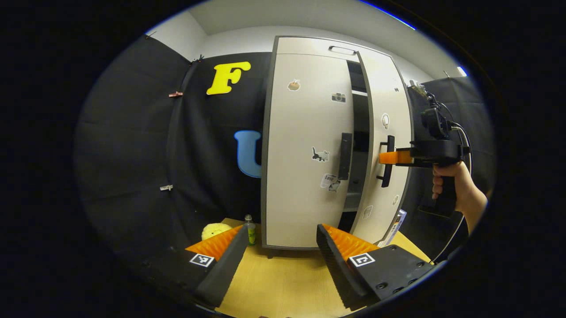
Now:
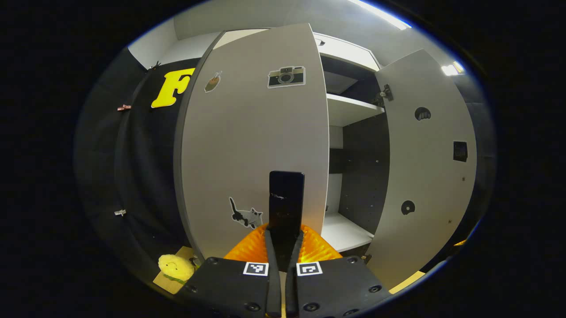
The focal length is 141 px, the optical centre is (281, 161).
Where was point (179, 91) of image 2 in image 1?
[233, 81]
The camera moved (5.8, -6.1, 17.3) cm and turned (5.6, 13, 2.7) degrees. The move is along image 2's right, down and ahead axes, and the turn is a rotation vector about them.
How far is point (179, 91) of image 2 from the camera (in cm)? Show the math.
Match in image 1: (233, 81)
Lens distortion: too large to triangulate
Depth ~ 53.1 cm
